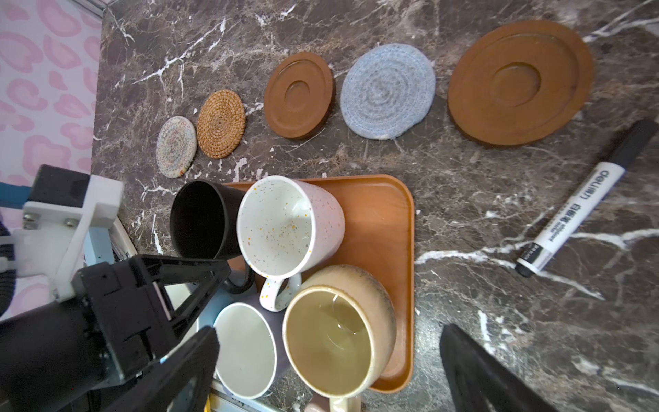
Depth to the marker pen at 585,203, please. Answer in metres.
Roughly 0.190 metres from the viewpoint.
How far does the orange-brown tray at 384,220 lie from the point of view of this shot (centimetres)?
The camera is 26.6 centimetres from the orange-brown tray at 384,220.
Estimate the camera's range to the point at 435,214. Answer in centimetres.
Its depth is about 24.9 centimetres.
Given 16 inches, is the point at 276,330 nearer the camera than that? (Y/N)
Y
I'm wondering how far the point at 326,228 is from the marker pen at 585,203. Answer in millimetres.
It comes to 215 millimetres.
